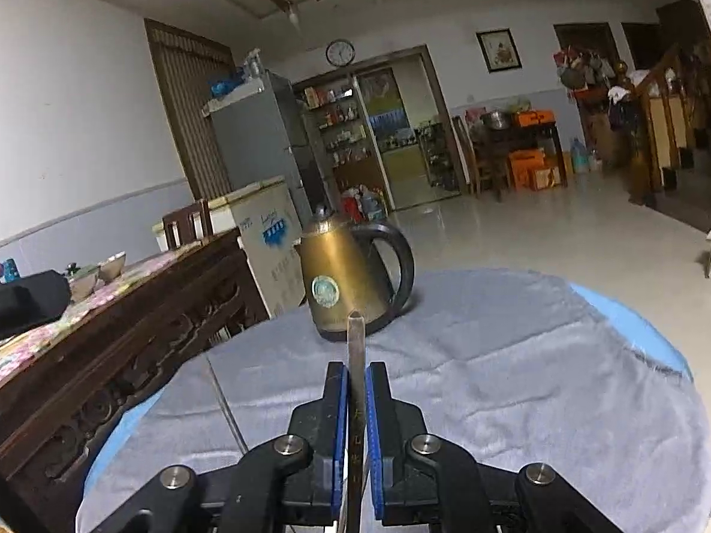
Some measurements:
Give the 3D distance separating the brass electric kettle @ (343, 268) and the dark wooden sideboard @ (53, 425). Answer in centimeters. 56 centimeters
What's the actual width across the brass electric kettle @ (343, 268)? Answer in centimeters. 19 centimeters
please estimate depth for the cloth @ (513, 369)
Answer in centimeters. 43 centimeters
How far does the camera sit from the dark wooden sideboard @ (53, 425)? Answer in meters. 0.40 meters
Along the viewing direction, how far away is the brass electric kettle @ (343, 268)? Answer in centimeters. 61 centimeters
